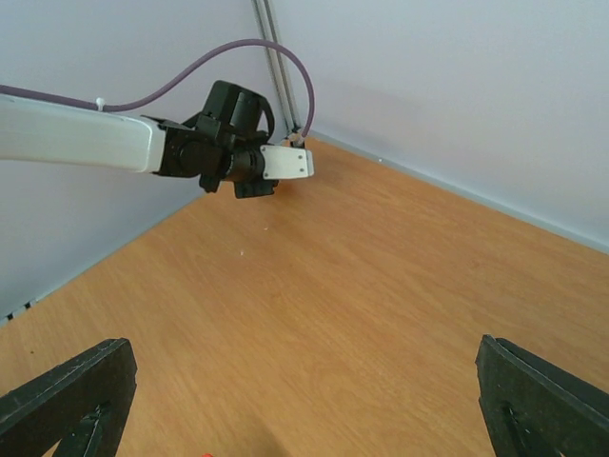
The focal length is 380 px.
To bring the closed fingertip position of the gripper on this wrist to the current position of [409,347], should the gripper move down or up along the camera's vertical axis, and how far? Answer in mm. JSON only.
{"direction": "down", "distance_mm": 110}

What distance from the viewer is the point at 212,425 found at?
16.58 inches

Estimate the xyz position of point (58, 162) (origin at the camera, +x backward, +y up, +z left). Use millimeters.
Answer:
(-351, 60, 230)

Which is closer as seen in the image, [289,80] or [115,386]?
[115,386]

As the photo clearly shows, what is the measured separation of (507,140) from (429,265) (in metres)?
0.20

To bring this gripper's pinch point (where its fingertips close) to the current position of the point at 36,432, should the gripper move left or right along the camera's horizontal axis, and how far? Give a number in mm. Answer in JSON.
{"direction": "left", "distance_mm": 45}

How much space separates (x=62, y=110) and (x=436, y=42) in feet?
1.51

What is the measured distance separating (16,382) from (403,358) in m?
0.53

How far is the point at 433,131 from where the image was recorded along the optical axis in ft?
1.98

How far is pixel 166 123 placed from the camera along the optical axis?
1.395 ft

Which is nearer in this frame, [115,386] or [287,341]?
[115,386]

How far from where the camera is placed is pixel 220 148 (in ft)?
1.55

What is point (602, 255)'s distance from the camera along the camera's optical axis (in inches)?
18.64

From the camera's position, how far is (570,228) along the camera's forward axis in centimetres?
51.6

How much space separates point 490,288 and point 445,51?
12.66 inches

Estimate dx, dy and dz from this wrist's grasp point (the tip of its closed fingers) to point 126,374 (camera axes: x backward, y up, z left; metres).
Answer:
(0.004, -0.003, 0.044)

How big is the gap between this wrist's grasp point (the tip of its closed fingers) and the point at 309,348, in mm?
388

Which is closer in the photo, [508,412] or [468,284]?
[508,412]

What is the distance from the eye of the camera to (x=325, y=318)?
0.49m

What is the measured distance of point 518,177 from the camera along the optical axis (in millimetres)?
535

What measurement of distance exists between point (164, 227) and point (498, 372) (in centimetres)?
68.8

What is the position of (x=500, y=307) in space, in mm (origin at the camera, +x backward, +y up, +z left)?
(-453, -99, -242)

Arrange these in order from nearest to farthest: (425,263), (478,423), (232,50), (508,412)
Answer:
1. (508,412)
2. (478,423)
3. (425,263)
4. (232,50)

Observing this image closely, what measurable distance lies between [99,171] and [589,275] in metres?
0.77

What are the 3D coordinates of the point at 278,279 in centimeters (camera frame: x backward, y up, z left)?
(-55.5, -7.9, 3.5)

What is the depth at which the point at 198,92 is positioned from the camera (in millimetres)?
732

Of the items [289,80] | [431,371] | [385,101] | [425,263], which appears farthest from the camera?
[289,80]
